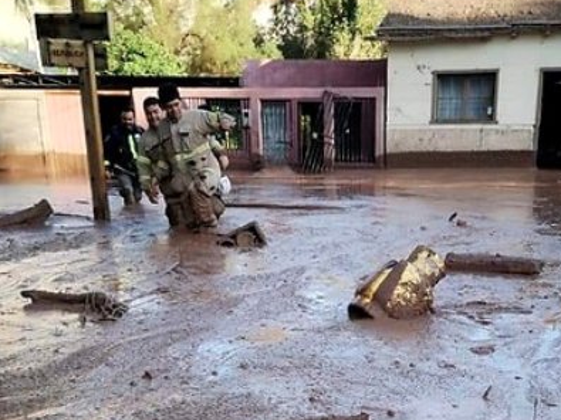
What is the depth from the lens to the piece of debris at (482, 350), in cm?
328.7
